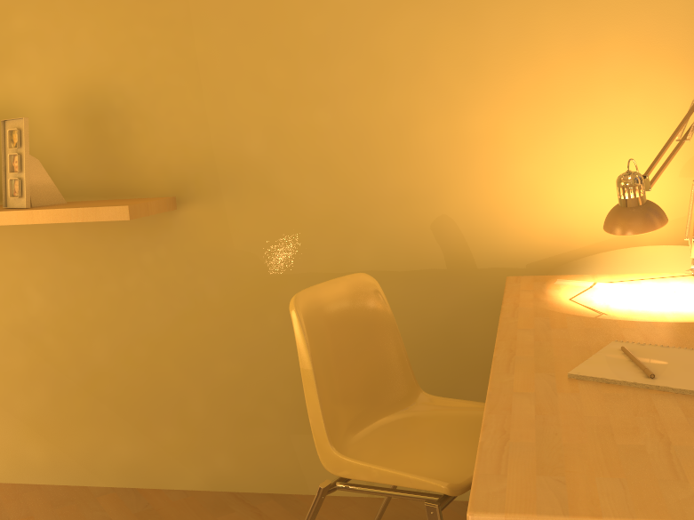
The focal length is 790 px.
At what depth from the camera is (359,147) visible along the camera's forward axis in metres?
2.31

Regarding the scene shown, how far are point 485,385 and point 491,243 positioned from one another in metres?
0.43

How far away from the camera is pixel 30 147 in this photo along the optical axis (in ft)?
8.38

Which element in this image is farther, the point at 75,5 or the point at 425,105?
the point at 75,5

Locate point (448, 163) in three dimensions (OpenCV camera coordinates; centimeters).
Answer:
(29, -28, 226)

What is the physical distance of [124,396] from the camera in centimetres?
263

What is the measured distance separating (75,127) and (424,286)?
1.21 metres

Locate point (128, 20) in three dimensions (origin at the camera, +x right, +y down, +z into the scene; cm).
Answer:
(-66, -73, 241)

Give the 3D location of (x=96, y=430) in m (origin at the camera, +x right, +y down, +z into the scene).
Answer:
(-0.84, 0.58, 2.67)

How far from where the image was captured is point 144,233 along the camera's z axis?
251 cm

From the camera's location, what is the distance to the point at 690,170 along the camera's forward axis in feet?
6.95

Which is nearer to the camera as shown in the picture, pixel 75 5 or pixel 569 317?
pixel 569 317

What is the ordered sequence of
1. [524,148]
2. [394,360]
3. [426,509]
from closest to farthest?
[426,509] → [394,360] → [524,148]

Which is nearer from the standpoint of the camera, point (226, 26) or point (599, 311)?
point (599, 311)

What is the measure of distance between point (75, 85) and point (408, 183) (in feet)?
3.58

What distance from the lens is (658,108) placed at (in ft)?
6.93

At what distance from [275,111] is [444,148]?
52 centimetres

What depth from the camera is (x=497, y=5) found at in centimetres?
216

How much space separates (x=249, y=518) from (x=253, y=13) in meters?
1.51

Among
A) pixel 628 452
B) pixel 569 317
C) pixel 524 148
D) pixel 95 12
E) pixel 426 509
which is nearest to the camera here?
pixel 628 452

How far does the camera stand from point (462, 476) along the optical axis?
1595 millimetres

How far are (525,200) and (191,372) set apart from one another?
46.7 inches

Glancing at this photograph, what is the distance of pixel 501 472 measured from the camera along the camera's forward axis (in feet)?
3.03
